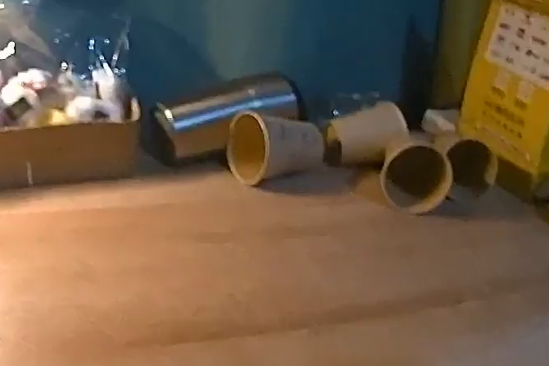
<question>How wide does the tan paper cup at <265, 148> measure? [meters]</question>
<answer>Roughly 0.061 meters.</answer>
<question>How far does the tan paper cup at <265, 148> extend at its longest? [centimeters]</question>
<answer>Roughly 10.2 centimeters.</answer>
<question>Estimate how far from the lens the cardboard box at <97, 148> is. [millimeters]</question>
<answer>Roughly 479 millimeters.</answer>
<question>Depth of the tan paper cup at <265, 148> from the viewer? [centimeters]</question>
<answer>Roughly 47.4 centimeters.</answer>
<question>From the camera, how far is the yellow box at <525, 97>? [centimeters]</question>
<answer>Roughly 48.0 centimeters.</answer>
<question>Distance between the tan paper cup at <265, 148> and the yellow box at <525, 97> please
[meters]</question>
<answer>Roughly 0.320 meters.</answer>
